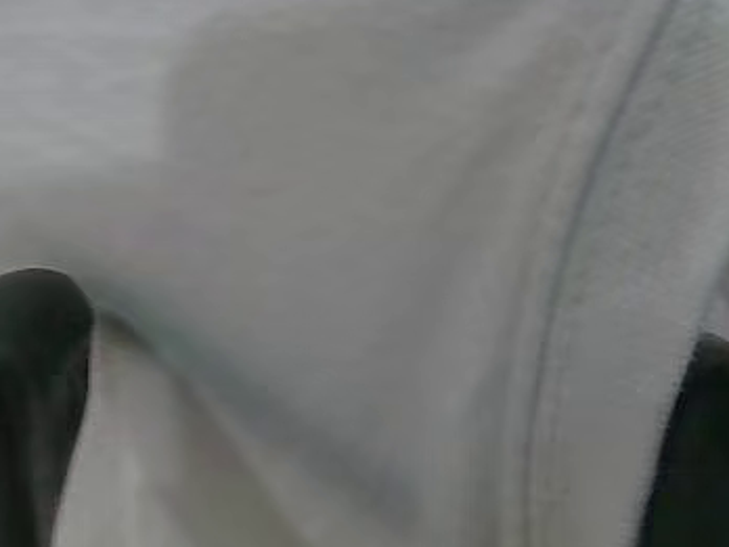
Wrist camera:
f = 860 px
What's the depth of the point at [665, 374] in this frame? No need to be exact.
Answer:
73 mm
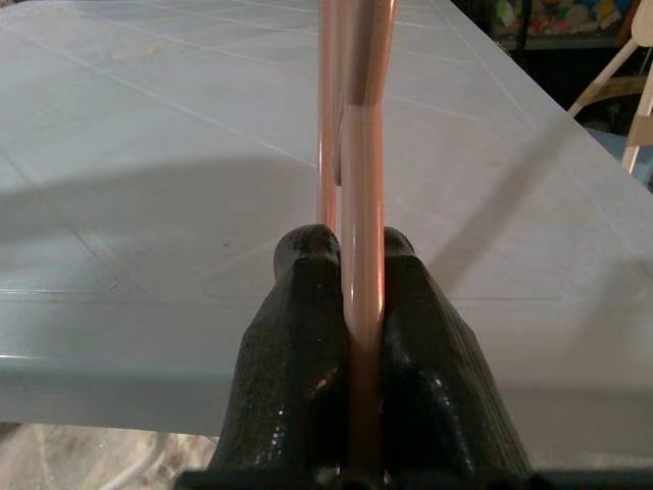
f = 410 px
What's the depth of the point at [16, 167] in this frame? No need to be exact.
Answer:
233 mm
